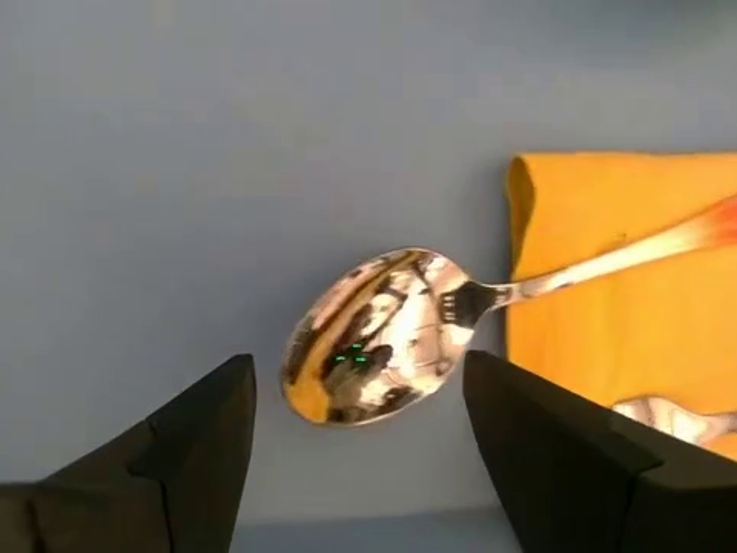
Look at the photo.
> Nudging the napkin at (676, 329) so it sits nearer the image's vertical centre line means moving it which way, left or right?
left
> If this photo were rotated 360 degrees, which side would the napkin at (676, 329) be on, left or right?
right
